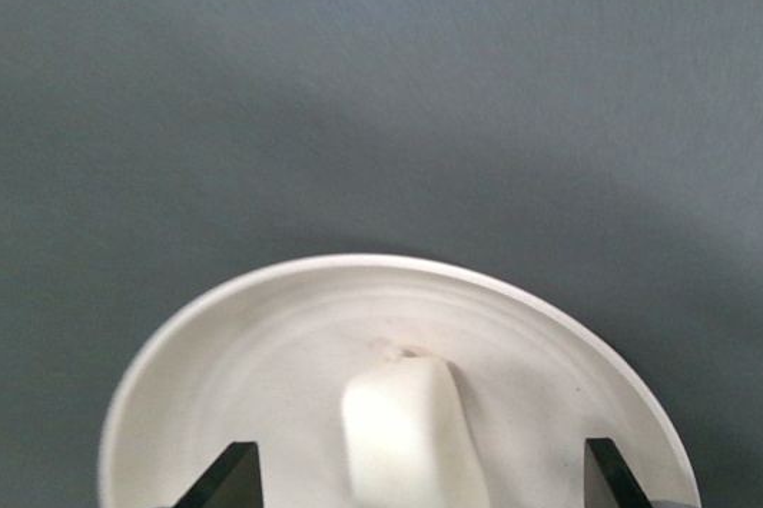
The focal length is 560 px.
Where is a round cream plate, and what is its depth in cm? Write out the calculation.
Position in the image: (252, 364)
Endpoints: (105, 429), (673, 429)
Apparent size = 673 - 105 = 568 px
Real size ~ 18.1 cm
Distance = focal length * real size / apparent size = 560 * 18.1 / 568 = 17.8 cm
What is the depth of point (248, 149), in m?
0.179
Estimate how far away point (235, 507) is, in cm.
13.4
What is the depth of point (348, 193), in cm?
17.9
